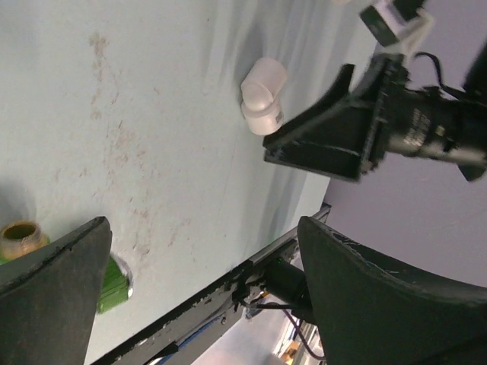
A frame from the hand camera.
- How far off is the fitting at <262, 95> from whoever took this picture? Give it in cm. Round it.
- 31 cm
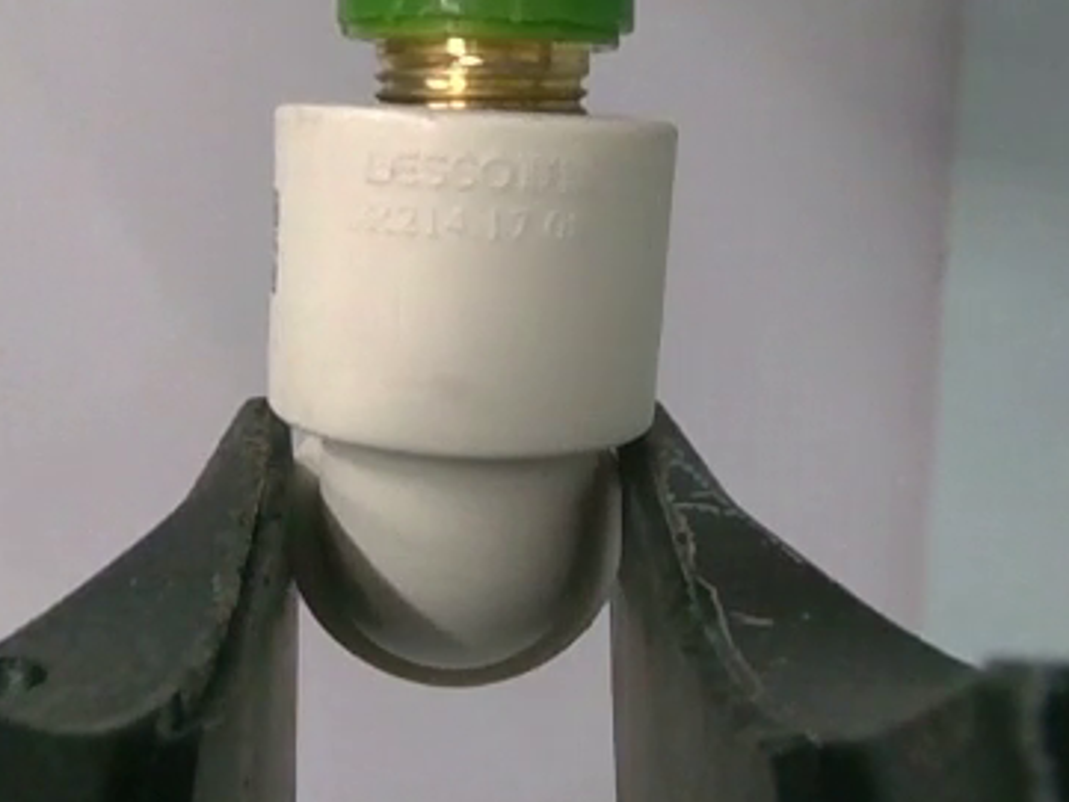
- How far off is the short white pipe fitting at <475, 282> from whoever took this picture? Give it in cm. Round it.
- 11 cm
